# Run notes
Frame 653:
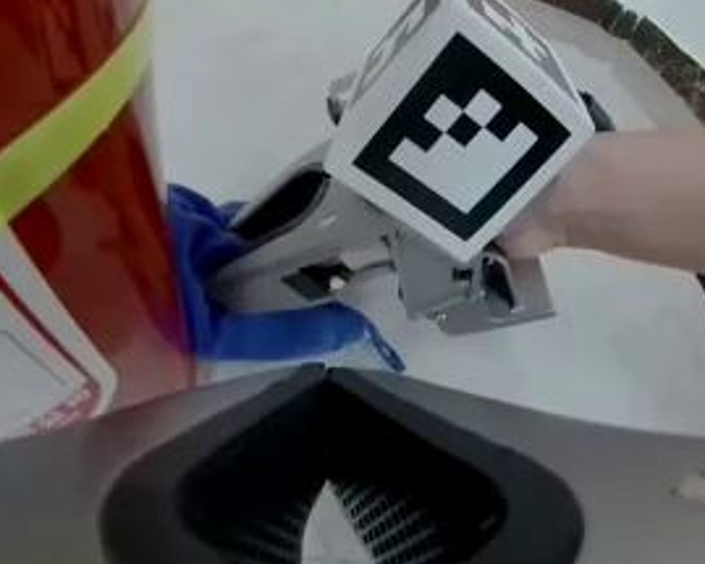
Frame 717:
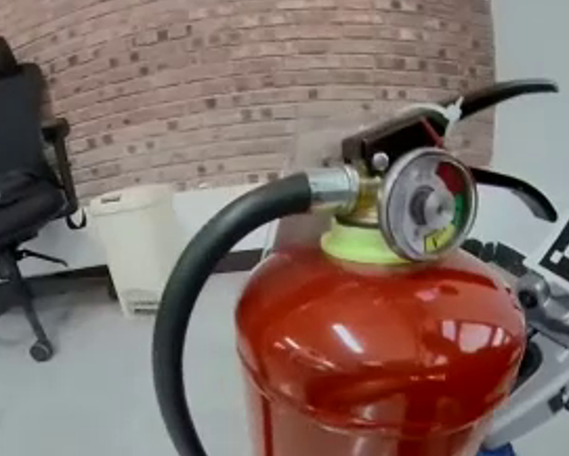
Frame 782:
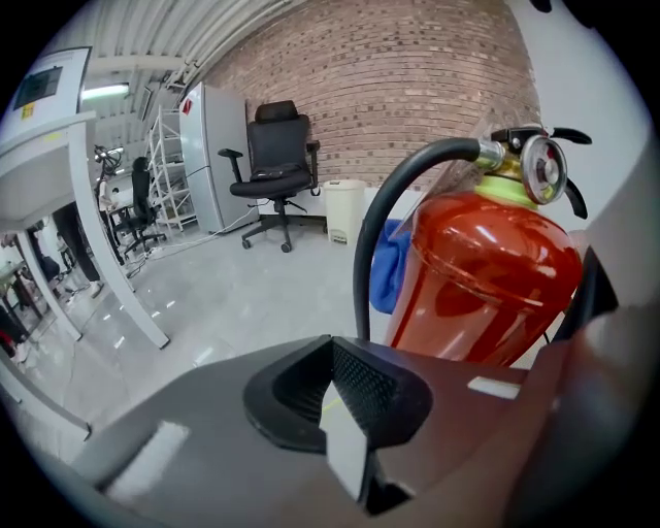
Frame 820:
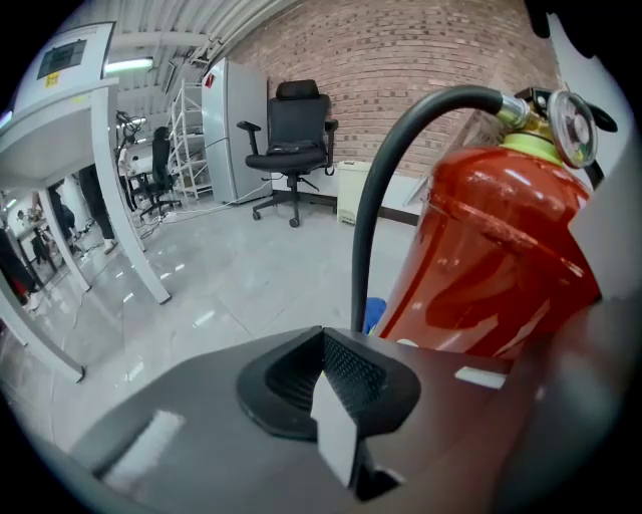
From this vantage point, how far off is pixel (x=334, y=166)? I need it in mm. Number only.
1252
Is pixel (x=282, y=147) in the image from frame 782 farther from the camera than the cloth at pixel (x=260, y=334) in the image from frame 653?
Yes.
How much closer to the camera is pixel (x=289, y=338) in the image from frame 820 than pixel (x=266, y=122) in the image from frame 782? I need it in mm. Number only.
905
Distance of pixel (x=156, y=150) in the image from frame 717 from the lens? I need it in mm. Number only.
1234
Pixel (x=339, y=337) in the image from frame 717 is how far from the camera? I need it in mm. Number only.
96
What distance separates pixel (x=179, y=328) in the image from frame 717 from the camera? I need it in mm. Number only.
108
